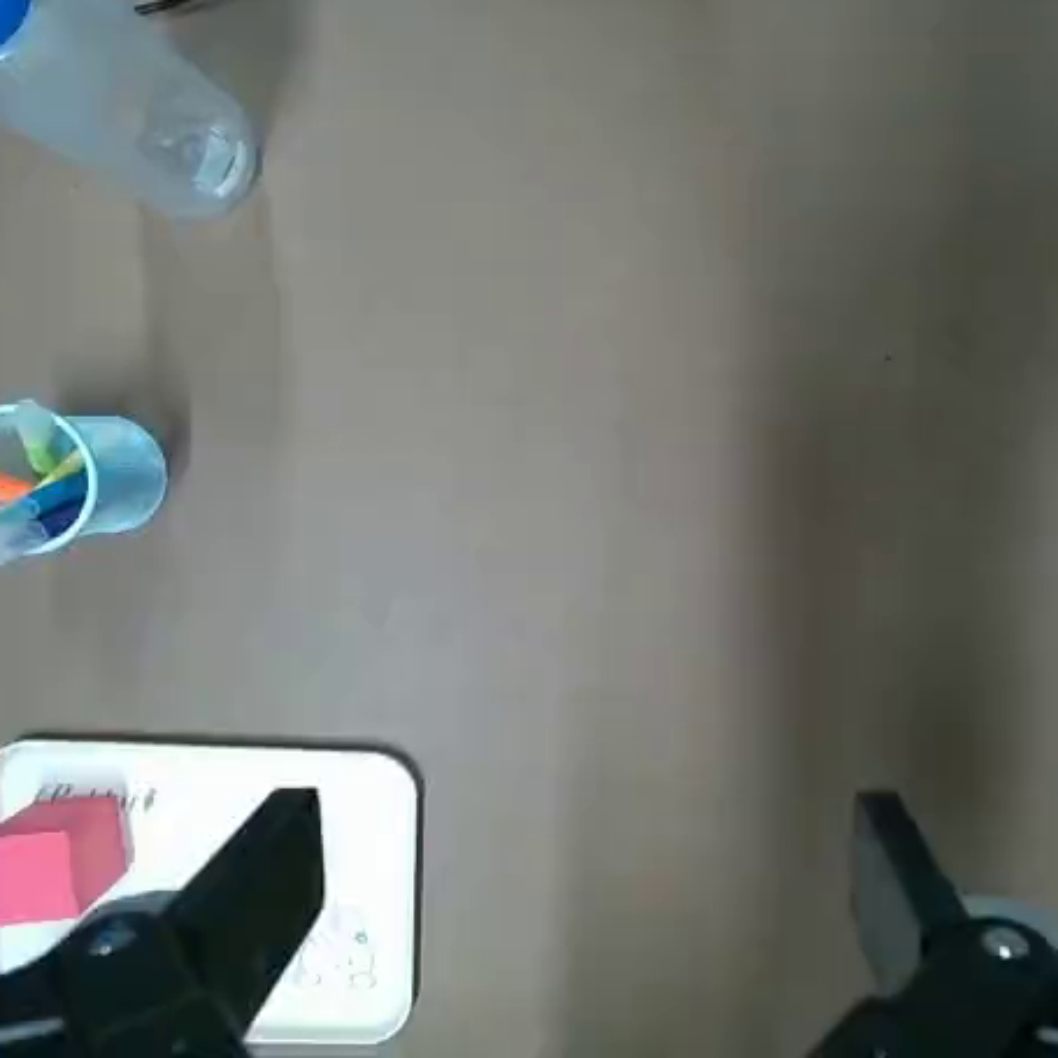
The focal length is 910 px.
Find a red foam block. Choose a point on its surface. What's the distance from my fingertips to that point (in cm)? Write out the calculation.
Where the fingertips would meet: pixel (593, 805), depth ≈ 15.6 cm
Red foam block: pixel (56, 854), depth ≈ 58.3 cm
Forward = object depth − fingertip depth = 58.3 − 15.6 = 42.7 cm
Right of the fingertips ≈ -37.3 cm
Down from the fingertips ≈ 17.3 cm
Straight-line distance = √(forward² + right² + down²) = √(42.7² + (-37.3)² + 17.3²) = 59.3 cm
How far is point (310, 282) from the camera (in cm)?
62.1
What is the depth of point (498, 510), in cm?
64.0
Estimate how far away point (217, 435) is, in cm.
62.7
